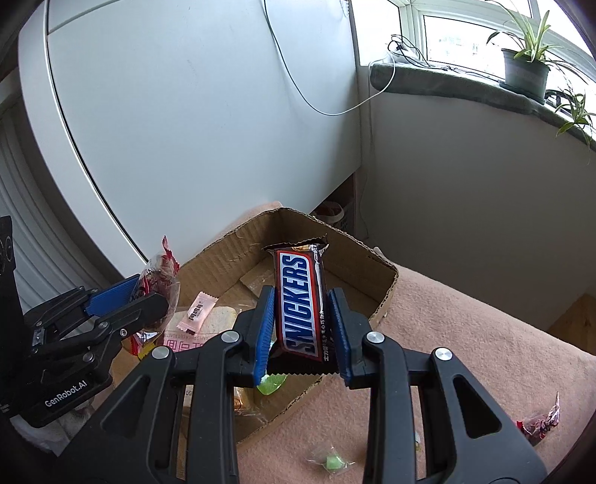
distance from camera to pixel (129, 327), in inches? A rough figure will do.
4
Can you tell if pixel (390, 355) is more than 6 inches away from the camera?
no
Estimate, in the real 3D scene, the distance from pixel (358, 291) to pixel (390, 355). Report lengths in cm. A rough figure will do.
17
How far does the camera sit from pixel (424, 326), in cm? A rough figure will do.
20
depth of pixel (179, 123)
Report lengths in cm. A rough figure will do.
24
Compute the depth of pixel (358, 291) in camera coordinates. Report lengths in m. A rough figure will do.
0.24
